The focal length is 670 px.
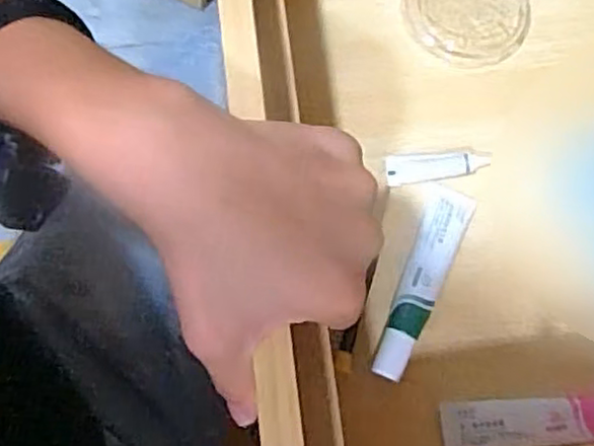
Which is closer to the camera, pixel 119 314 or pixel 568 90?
pixel 568 90

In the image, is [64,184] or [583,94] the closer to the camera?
[64,184]

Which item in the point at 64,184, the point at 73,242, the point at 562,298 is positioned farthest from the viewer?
the point at 73,242

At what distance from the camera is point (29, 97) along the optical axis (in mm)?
266

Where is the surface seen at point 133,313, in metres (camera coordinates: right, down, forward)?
(-0.117, 0.063, 0.489)

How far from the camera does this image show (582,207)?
0.404 m

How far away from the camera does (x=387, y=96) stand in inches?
16.81

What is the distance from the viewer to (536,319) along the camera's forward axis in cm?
39.8

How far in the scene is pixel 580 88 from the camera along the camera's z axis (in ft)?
1.368

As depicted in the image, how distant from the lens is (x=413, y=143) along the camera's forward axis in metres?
0.420

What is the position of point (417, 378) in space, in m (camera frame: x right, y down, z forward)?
(0.068, 0.086, 0.389)

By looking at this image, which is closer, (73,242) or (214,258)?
(214,258)

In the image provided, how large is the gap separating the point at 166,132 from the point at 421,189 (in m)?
0.214

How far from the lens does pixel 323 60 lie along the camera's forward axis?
430 millimetres

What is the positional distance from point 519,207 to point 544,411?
117mm

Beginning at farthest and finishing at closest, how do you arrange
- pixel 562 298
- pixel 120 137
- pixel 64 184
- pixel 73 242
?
pixel 73 242
pixel 562 298
pixel 64 184
pixel 120 137

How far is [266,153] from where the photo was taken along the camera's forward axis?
0.251m

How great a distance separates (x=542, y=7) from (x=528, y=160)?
4.51 inches

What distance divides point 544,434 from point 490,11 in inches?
10.38

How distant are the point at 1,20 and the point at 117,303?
0.811ft

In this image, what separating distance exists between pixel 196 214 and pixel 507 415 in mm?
234

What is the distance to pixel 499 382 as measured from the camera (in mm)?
389

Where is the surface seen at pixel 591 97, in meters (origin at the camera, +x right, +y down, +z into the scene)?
(0.187, -0.080, 0.415)
